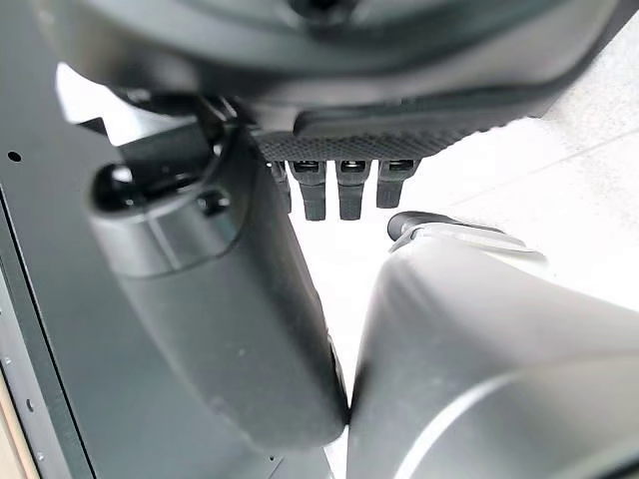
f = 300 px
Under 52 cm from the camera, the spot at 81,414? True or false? True
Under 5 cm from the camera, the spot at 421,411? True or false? False
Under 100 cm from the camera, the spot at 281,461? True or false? True
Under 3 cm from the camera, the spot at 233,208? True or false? False
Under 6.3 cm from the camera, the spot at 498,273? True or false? False
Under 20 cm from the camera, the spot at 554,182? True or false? False
